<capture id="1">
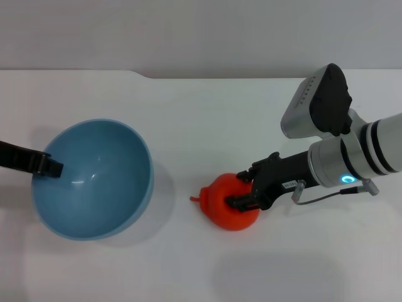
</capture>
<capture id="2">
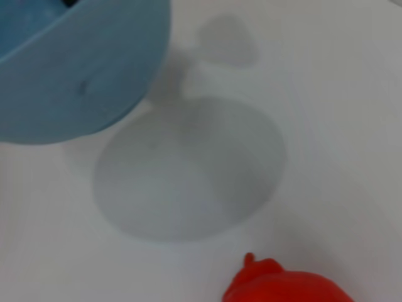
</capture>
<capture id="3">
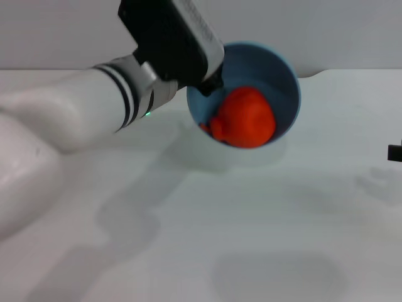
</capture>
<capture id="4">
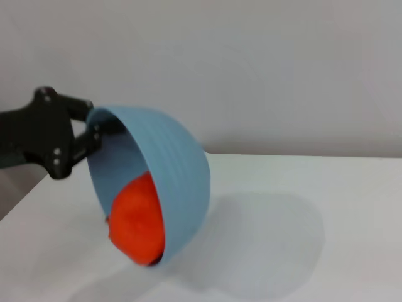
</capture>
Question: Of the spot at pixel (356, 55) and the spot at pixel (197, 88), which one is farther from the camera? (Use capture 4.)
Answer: The spot at pixel (197, 88).

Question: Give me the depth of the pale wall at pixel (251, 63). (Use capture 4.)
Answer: 19.9 inches.

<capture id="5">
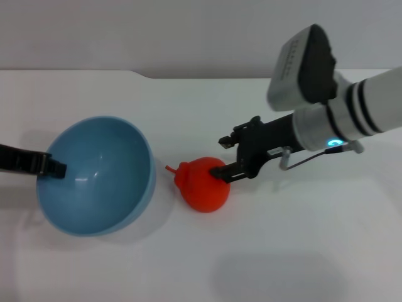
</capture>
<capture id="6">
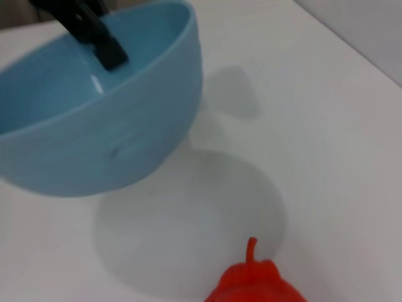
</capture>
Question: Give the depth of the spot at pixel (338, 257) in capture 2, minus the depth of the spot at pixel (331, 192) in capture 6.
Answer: -3.5 inches.

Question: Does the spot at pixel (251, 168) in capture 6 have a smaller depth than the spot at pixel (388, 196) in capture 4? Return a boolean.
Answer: True

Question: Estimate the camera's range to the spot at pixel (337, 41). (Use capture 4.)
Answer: 17.3 inches.

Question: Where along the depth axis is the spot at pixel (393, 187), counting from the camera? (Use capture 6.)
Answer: 12.7 inches.

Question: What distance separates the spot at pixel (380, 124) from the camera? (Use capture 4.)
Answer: 19.4 inches.

